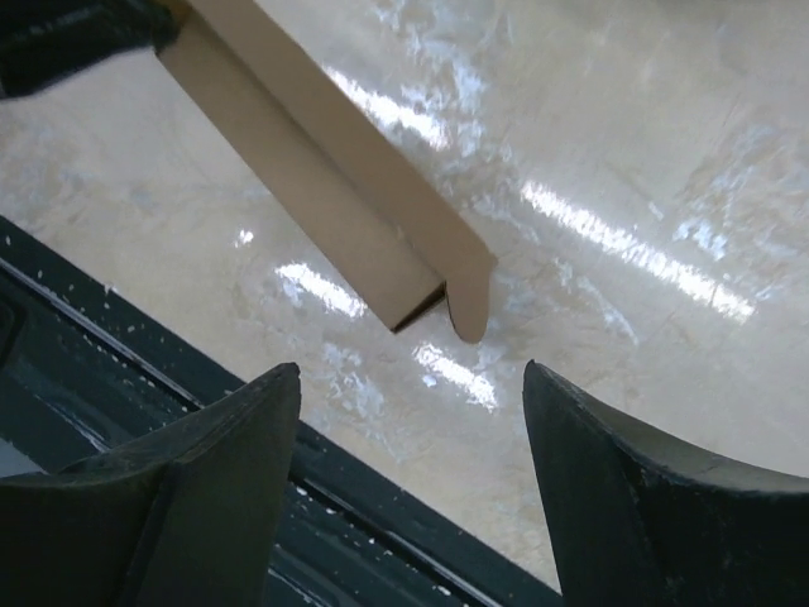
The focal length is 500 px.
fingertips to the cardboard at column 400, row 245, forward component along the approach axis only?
About 0.077 meters
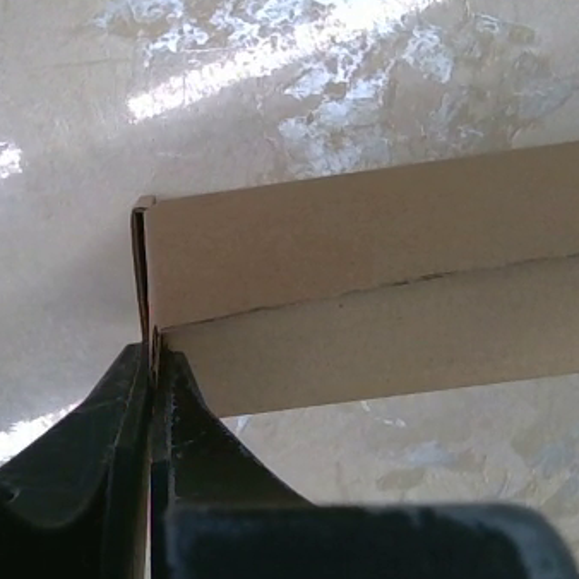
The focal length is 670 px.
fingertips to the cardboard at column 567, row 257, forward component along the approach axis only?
About 0.013 meters
